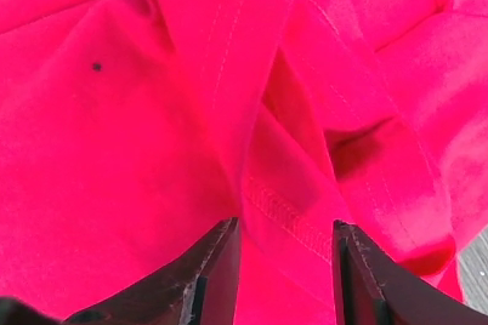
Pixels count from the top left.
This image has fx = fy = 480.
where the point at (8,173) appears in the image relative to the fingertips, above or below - above
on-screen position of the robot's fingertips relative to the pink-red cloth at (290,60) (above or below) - below
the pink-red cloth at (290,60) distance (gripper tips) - 0.058 m
